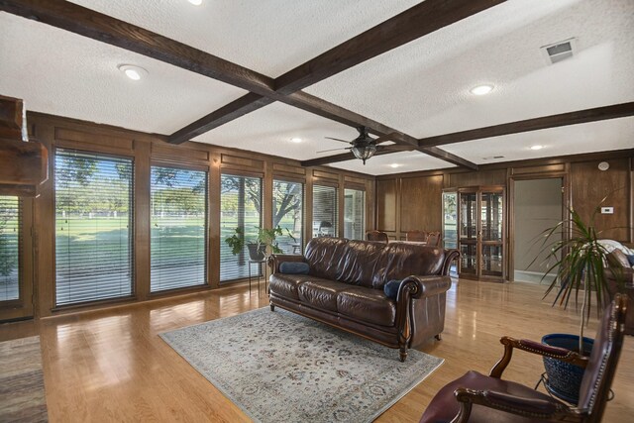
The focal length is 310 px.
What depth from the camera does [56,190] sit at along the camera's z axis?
3830 millimetres

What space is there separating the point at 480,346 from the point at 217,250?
4079 millimetres

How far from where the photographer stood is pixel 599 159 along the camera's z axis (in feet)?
18.1

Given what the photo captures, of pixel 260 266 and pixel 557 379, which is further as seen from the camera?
pixel 260 266

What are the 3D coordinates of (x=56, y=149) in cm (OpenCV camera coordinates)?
(-322, -77, 382)

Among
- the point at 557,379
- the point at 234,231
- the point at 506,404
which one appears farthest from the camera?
the point at 234,231

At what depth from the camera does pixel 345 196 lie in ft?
25.8

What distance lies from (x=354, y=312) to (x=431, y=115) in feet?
7.82

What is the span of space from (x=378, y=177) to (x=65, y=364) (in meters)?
7.46

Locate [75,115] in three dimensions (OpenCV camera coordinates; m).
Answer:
(-2.94, -1.17, 3.75)

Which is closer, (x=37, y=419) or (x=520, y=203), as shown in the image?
(x=37, y=419)

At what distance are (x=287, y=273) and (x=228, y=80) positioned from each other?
8.33 ft

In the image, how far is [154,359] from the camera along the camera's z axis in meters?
2.70

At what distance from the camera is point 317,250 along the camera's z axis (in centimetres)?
451

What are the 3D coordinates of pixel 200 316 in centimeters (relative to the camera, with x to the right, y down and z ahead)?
(-147, 132, 388)

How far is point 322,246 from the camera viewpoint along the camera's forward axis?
177 inches

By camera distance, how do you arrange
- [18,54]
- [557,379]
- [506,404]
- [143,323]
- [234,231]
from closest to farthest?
1. [506,404]
2. [557,379]
3. [18,54]
4. [143,323]
5. [234,231]

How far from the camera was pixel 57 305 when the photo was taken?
3.85 m

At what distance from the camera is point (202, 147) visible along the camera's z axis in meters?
5.11

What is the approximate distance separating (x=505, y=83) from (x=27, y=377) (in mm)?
4566

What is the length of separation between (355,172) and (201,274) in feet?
15.1

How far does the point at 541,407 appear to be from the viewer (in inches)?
43.4

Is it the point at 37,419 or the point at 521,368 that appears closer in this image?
the point at 37,419
